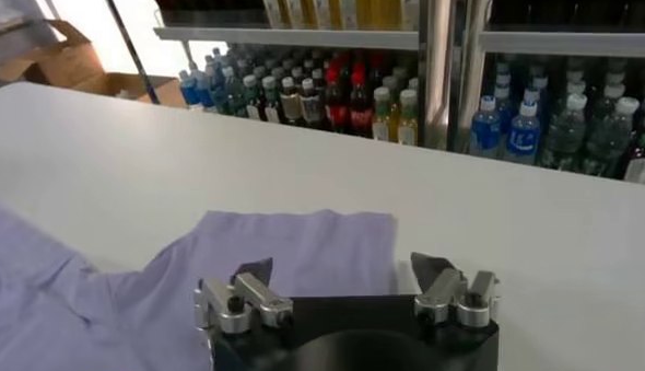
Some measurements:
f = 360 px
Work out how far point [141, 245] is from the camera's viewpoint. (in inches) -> 11.1 inches
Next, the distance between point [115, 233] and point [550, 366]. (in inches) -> 12.1 inches
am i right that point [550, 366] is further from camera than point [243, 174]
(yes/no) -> no
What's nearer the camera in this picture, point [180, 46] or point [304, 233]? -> point [304, 233]
